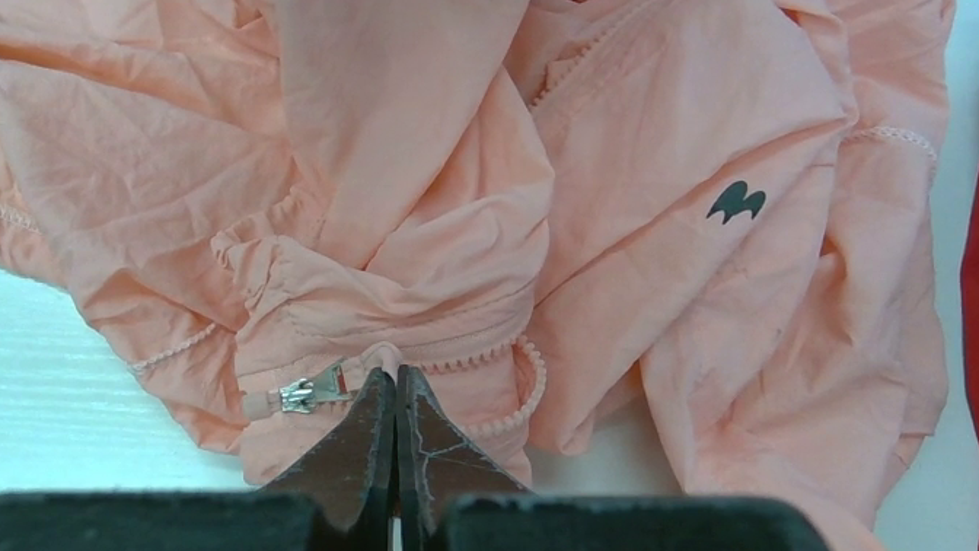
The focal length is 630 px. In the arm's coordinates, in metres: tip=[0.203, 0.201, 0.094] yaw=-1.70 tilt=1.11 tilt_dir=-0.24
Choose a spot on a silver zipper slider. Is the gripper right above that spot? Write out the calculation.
Silver zipper slider: pixel (322, 389)
Spot straight below the gripper: (347, 401)
Error right in the image: about -0.014 m
Error up in the image: about -0.001 m
Image right, in the arm's axes = (cos(yaw), sin(yaw)) = (cos(-1.70), sin(-1.70)) = (-0.129, -0.992)
Image up, in the arm's axes = (-sin(yaw), cos(yaw)) = (0.992, -0.129)
Move = error right * image right + error up * image up = -0.014 * (-0.129, -0.992) + (-0.001) * (0.992, -0.129) = (0.001, 0.014) m
Goal = tip + move = (0.203, 0.201) + (0.001, 0.014) = (0.204, 0.215) m
Length of the move = sqrt(0.001^2 + 0.014^2) = 0.014 m
Lined up (within 0.02 m)? 0.014 < 0.02, so yes
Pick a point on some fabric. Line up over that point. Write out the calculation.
Fabric: pixel (520, 166)
Spot straight below the gripper: (347, 401)
Error right in the image: about 0.046 m
Error up in the image: about 0.071 m
Image right, in the arm's axes = (cos(yaw), sin(yaw)) = (cos(-1.70), sin(-1.70)) = (-0.129, -0.992)
Image up, in the arm's axes = (-sin(yaw), cos(yaw)) = (0.992, -0.129)
Move = error right * image right + error up * image up = 0.046 * (-0.129, -0.992) + 0.071 * (0.992, -0.129) = (0.064, -0.055) m
Goal = tip + move = (0.203, 0.201) + (0.064, -0.055) = (0.267, 0.146) m
Length of the move = sqrt(0.064^2 + (-0.055)^2) = 0.084 m
Lined up before the move (within 0.02 m)? 0.084 >= 0.02, so no
